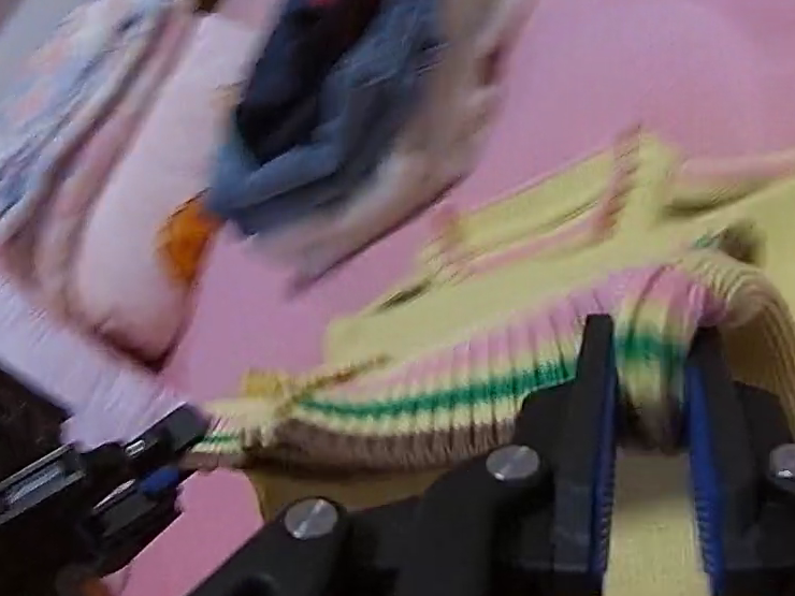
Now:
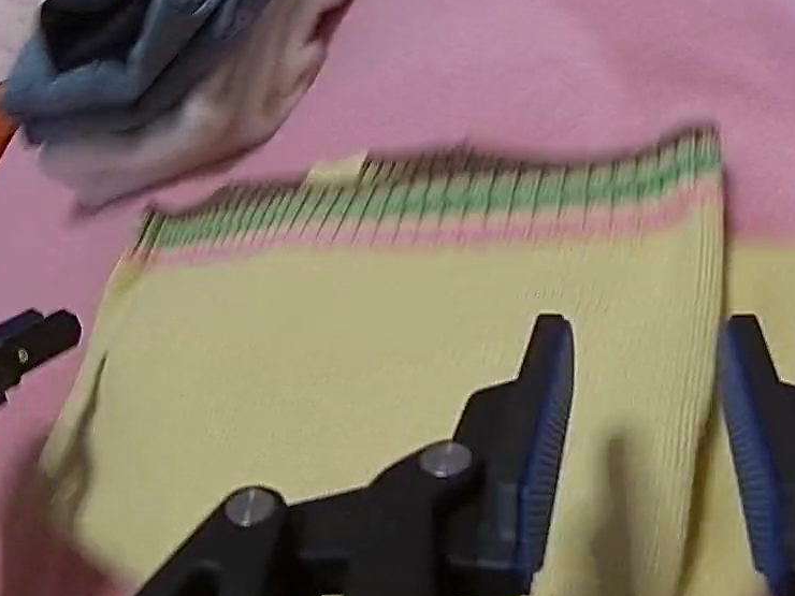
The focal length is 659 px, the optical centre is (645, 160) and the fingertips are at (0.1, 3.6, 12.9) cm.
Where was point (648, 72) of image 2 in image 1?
[775, 29]
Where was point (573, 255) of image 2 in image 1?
[742, 196]
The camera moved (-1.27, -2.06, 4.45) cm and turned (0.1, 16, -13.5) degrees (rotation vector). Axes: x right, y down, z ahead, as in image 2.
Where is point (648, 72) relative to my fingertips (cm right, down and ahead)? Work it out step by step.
Match in image 1: (775, 29)
Lens distortion: too large to triangulate
Estimated depth: about 26.2 cm
Right of the camera = (x - centre x) * depth / focal length = (648 - 645) * 26.2 / 659 = 0.1 cm
Down from the camera = (y - centre y) * depth / focal length = (72 - 160) * 26.2 / 659 = -3.5 cm
From the fingertips = (right, down, depth) - fingertips = (0.1, -3.5, 26.2) - (0.1, 3.6, 12.9) = (0.0, -7.1, 13.3) cm
Between the fingers? no
